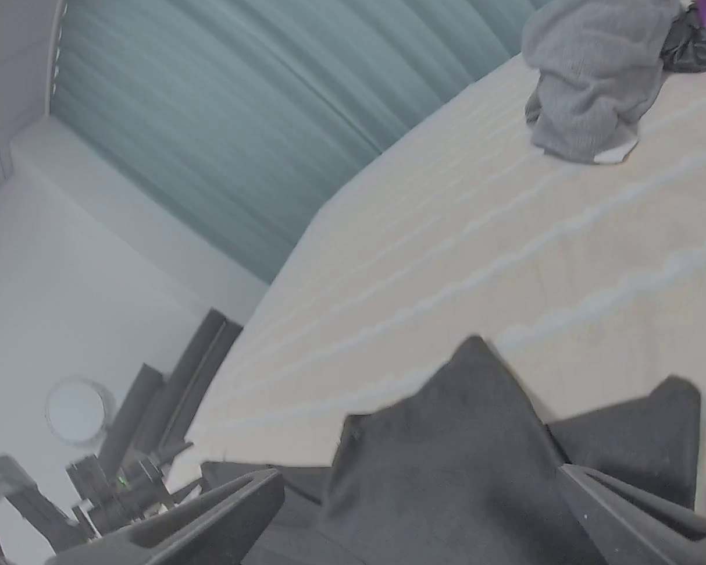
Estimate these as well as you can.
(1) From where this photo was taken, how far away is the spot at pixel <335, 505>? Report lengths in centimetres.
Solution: Somewhere near 17.6cm.
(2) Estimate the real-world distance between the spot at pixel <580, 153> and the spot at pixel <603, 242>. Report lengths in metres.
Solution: Best guess: 0.105m.
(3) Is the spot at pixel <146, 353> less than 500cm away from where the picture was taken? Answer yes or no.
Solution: Yes.
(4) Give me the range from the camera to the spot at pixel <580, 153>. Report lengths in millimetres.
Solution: I'd say 206mm.
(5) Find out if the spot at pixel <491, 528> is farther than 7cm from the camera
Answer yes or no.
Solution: Yes.
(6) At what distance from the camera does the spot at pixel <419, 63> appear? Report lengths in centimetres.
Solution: Roughly 115.2cm.
